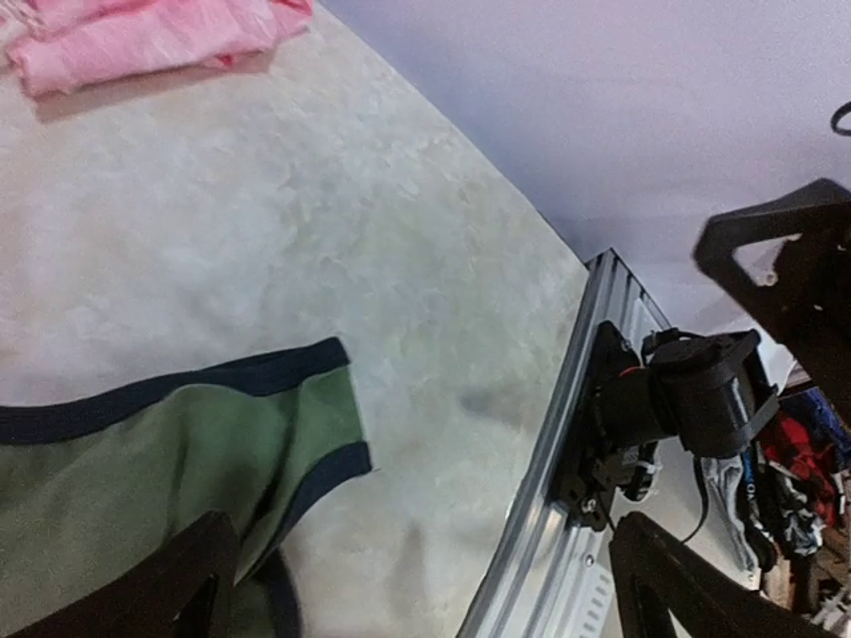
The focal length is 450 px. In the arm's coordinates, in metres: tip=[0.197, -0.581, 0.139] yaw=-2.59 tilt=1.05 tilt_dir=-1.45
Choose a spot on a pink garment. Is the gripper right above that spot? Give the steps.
Pink garment: at (111, 39)
Going straight down, the gripper lands at: (280, 530)
Gap right in the image ≈ -0.157 m
Gap up in the image ≈ 0.237 m
Image right, in the arm's axes = (cos(yaw), sin(yaw)) = (cos(-2.59), sin(-2.59)) = (-0.852, -0.524)
Image up, in the arm's axes = (-sin(yaw), cos(yaw)) = (0.524, -0.852)
Move = gap right · image right + gap up · image up = -0.157 · (-0.852, -0.524) + 0.237 · (0.524, -0.852) = (0.258, -0.120) m
Goal = tip + move = (0.197, -0.581) + (0.258, -0.120) = (0.455, -0.701) m
Distance to move = √(0.258² + (-0.120)²) = 0.285 m
Lined up (within 0.02 m)? 0.285 ≥ 0.02, so no
